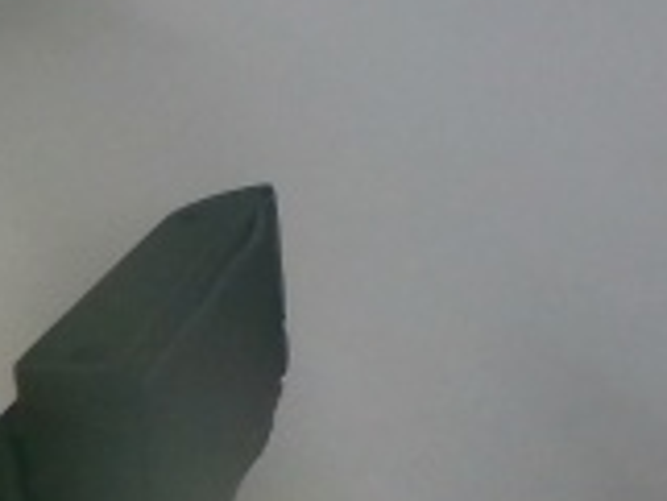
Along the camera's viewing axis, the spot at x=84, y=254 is 23.3 centimetres out.
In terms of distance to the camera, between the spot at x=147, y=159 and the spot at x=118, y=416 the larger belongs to the spot at x=147, y=159.
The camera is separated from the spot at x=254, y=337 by 9.3 centimetres.
